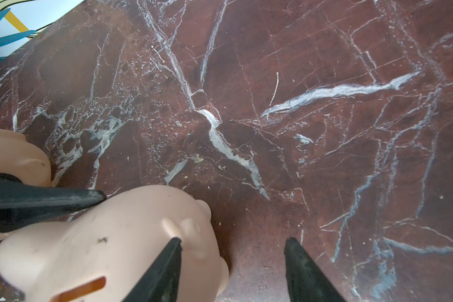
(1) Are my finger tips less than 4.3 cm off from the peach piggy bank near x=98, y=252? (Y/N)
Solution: N
